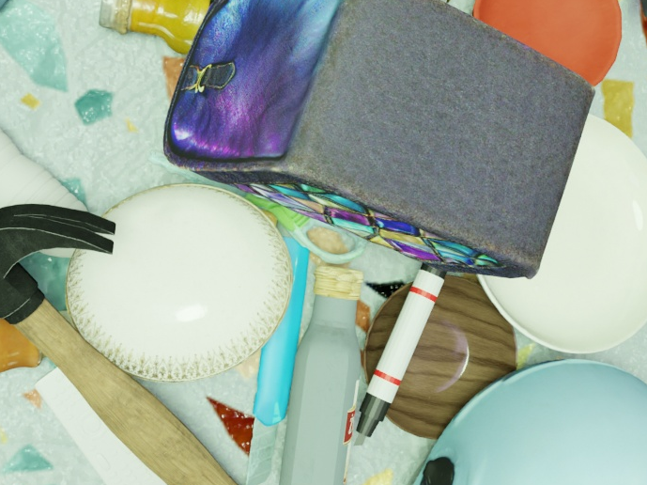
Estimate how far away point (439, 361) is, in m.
0.627
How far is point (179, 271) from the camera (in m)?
0.550
